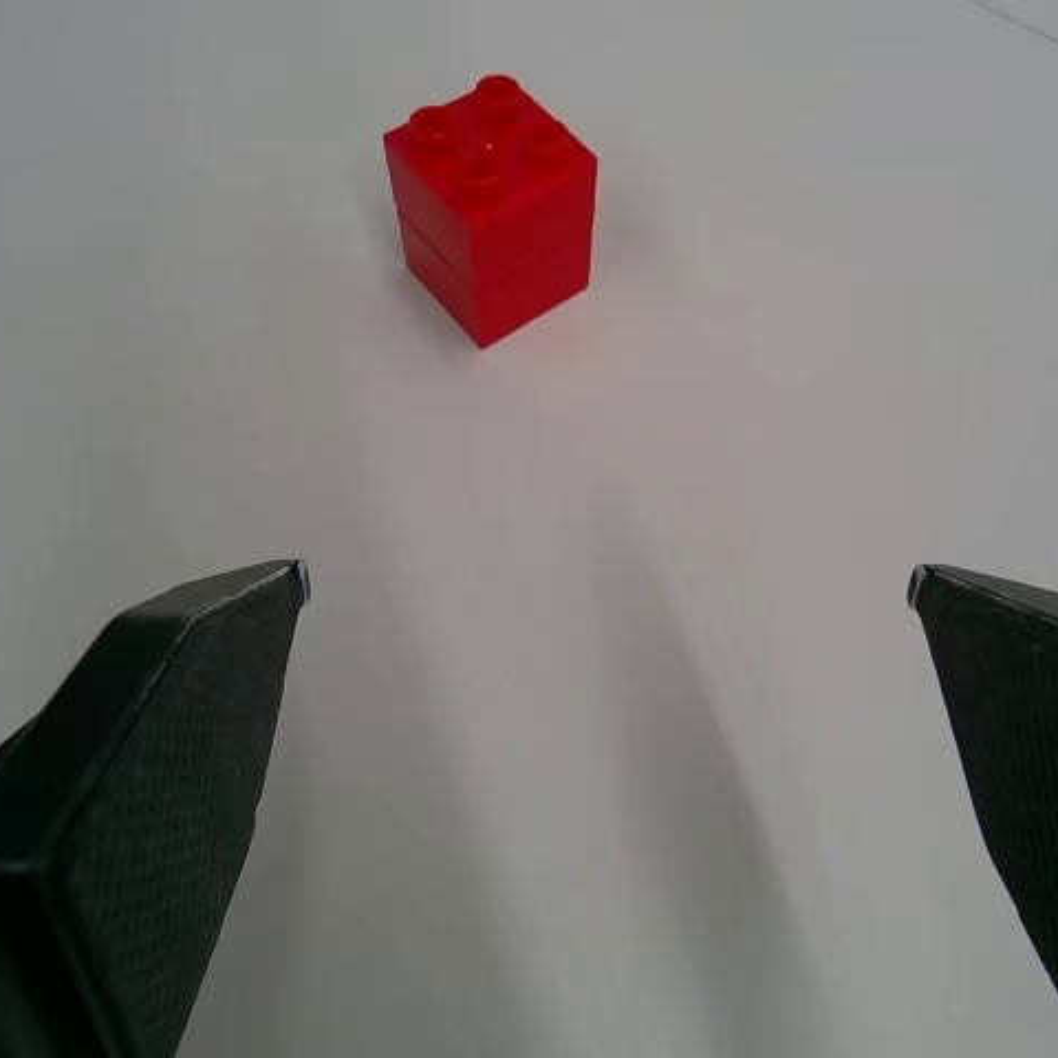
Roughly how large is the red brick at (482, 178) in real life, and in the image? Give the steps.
Physical size ≈ 4.7 cm
Edge pixels: (440, 107), (556, 304)
Size in pixels = √((556 − 440)² + (304 − 107)²) = 229 px
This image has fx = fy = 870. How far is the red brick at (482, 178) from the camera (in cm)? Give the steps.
Depth = focal length × physical size ÷ size in pixels = 870 × 4.7 ÷ 229 = 17.9 cm
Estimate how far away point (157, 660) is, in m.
0.066
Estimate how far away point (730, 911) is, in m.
0.142
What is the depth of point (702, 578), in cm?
16.9
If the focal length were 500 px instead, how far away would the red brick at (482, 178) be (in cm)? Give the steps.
Depth = focal length × physical size ÷ size in pixels = 500 × 4.7 ÷ 229 = 10.3 cm
